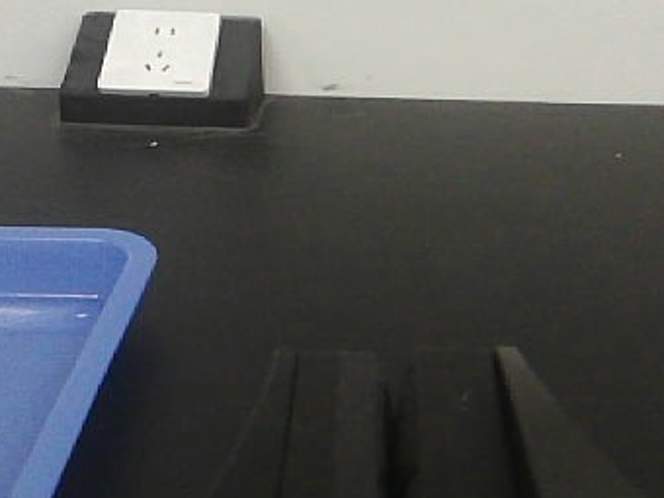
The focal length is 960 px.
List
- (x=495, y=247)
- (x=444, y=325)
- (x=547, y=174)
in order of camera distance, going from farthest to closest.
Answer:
1. (x=547, y=174)
2. (x=495, y=247)
3. (x=444, y=325)

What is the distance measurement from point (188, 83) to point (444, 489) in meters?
0.69

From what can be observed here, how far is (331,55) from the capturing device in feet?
2.69

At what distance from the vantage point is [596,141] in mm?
715

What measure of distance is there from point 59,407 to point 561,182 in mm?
388

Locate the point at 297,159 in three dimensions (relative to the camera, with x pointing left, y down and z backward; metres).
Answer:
(0.025, -0.065, -0.696)

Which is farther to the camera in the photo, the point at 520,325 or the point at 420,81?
the point at 420,81

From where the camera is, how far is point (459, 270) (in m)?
0.54

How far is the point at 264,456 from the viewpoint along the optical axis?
0.10 meters

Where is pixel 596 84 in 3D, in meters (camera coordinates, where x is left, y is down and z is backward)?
(-0.227, -0.140, -0.810)

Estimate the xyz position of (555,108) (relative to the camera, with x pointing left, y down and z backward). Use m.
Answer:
(-0.187, -0.117, -0.794)

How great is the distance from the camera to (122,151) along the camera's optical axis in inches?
27.95

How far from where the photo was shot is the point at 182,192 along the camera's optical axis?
645 mm

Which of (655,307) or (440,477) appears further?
(655,307)

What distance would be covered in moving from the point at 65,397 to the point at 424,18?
1.685 feet

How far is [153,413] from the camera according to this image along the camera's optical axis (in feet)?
1.40

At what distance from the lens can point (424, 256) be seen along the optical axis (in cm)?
55.6

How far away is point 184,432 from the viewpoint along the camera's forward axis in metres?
0.41

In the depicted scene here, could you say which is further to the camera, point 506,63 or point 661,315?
point 506,63

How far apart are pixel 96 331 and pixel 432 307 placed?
17.0 centimetres

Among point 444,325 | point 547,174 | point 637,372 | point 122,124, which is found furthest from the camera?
point 122,124

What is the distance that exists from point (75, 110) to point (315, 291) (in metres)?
0.33

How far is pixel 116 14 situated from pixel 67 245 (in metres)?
0.35
